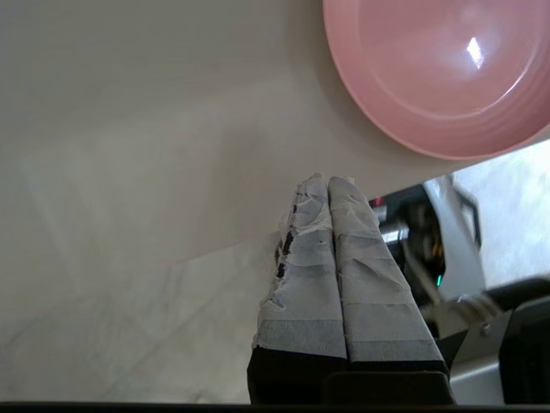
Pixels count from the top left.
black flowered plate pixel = Not visible
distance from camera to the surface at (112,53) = 23.8 cm
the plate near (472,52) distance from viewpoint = 25.5 cm
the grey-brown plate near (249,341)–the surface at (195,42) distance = No grey-brown plate in this image
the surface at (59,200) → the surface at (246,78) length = 14.6 cm
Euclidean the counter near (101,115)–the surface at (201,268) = 103.2 cm
